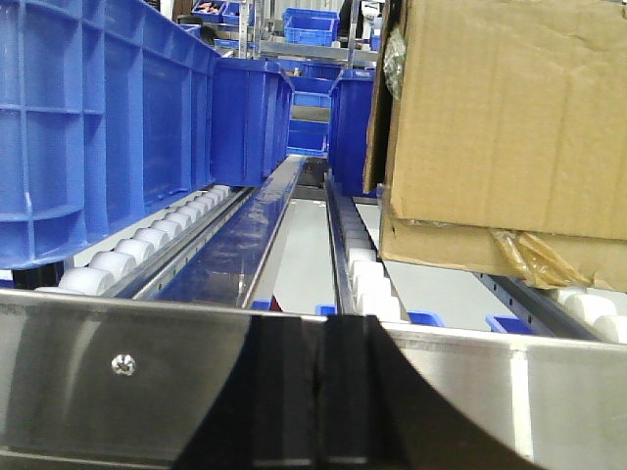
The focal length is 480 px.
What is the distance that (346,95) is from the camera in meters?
0.651

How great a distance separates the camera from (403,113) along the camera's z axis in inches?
13.15

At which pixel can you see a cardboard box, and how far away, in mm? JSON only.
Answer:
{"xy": [500, 127], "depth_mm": 329}

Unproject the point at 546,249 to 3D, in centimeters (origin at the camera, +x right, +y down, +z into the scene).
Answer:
(16.3, 2.0, 34.2)

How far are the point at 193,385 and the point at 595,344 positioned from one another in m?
0.154

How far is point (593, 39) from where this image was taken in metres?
0.317

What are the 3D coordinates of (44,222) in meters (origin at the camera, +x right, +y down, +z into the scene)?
(-0.142, 0.001, 0.258)

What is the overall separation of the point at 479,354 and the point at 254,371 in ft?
0.443

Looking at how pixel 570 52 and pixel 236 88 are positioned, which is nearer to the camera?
pixel 570 52

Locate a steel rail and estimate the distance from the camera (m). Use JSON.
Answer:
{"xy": [118, 378], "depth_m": 0.185}

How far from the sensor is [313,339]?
9.6 cm

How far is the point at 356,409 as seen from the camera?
8.0 centimetres

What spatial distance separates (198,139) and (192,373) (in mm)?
422

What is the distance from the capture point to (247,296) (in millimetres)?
241

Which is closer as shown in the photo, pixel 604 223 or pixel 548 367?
pixel 548 367

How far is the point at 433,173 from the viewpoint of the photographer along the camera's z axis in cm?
33.8

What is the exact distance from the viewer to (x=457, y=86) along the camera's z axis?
32.7 cm

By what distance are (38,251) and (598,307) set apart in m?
0.338

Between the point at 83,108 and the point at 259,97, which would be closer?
the point at 83,108
